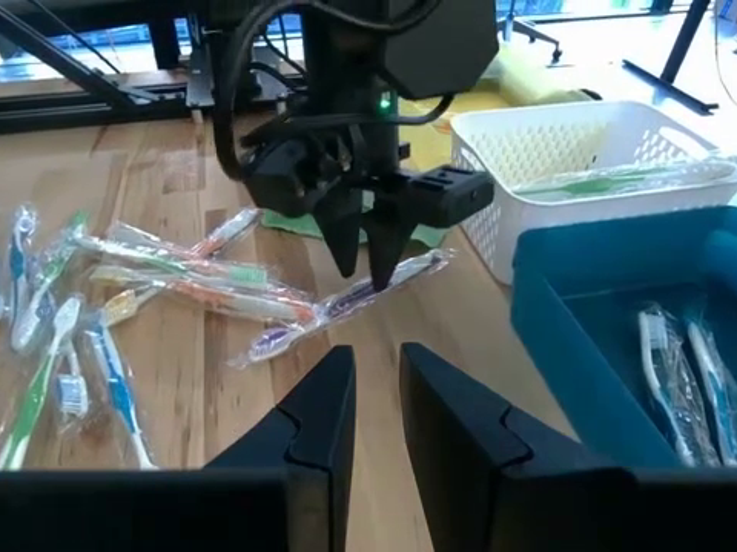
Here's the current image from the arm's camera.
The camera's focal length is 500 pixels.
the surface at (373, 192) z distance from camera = 0.323 m
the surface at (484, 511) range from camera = 0.063 m
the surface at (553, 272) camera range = 0.374 m
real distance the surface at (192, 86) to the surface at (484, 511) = 0.667 m
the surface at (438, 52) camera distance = 0.246 m
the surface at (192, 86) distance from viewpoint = 0.622 m
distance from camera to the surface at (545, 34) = 3.511 m
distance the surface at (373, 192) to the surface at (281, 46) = 0.482 m
